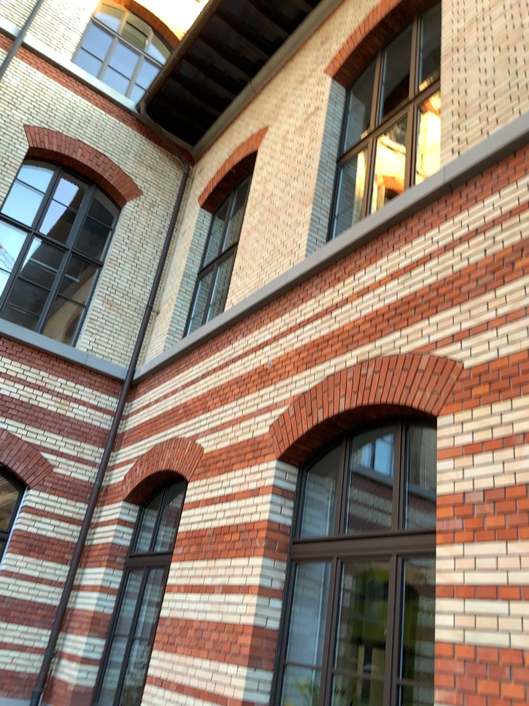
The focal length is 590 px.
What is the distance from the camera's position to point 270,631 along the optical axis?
4434 millimetres

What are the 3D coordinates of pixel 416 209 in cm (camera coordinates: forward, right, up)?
(481, 125, 112)

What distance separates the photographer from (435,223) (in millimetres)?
4531

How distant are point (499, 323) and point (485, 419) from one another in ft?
2.06

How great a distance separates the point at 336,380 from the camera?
15.7ft

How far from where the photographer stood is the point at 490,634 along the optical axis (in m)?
2.86

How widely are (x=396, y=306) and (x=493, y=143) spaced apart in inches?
52.8

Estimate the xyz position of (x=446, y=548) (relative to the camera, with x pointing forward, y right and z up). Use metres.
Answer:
(3.26, 1.02, -1.13)

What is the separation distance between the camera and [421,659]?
11.9ft

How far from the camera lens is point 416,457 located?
13.6ft

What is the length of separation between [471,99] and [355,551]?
11.6 feet

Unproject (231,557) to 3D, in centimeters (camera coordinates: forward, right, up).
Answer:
(492, -27, -178)

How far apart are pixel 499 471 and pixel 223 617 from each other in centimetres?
265

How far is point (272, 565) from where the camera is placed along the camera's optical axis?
15.2 feet

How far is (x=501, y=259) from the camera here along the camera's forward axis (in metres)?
3.78

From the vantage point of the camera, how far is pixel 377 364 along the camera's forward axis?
445 cm
